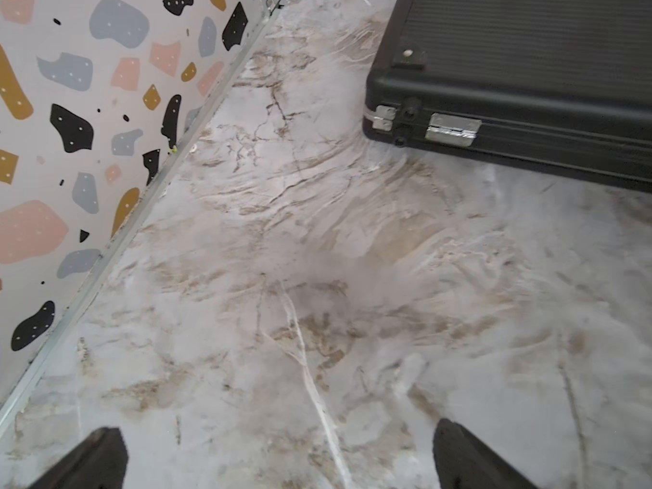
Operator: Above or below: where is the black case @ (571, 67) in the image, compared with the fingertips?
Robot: Above.
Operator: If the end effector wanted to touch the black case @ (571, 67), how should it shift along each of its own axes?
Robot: Right 18.6 cm, then up 9.6 cm, then forward 17.3 cm.
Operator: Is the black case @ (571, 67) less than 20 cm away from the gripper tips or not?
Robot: Nope.
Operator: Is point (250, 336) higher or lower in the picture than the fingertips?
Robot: Higher.
